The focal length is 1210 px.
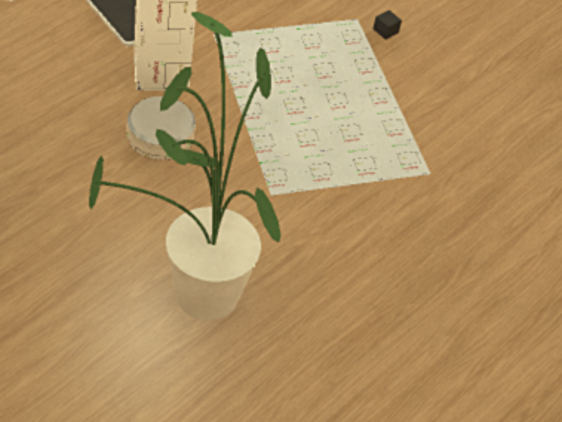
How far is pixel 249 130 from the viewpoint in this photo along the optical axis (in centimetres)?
155.0

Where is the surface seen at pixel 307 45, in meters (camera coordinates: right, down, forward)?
(0.037, -0.228, 1.669)

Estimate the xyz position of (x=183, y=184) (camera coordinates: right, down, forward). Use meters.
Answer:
(-0.120, -0.032, 1.476)

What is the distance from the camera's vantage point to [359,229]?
146.5 centimetres

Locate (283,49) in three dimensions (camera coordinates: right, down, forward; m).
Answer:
(0.004, -0.220, 1.657)

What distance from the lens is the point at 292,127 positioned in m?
1.563

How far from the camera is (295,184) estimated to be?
1499mm

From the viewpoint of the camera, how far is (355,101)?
160.7 centimetres

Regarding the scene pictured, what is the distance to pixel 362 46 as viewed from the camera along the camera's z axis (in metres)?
1.680

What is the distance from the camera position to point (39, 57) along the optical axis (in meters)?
1.591

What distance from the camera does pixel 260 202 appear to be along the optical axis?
45.24 inches

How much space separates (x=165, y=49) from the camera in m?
1.523
